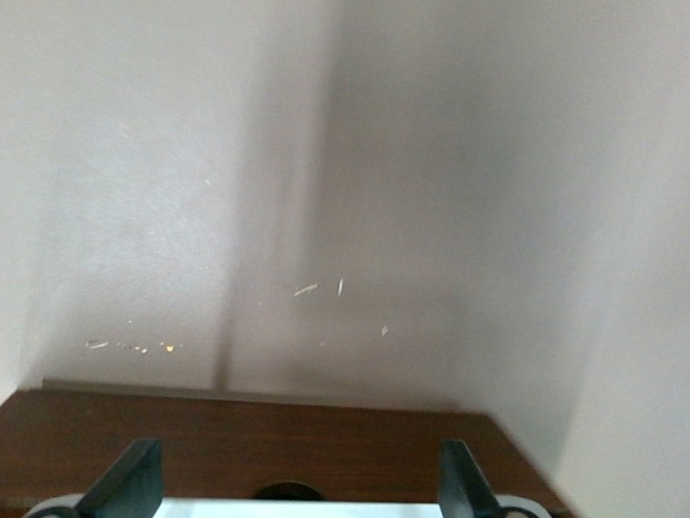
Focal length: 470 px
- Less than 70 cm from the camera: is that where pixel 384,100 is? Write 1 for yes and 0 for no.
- 1
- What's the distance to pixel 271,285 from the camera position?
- It's roughly 32 cm from the lens.
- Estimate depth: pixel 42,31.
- The camera is 26 cm from pixel 42,31.
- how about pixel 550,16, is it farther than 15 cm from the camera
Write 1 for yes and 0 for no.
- 1
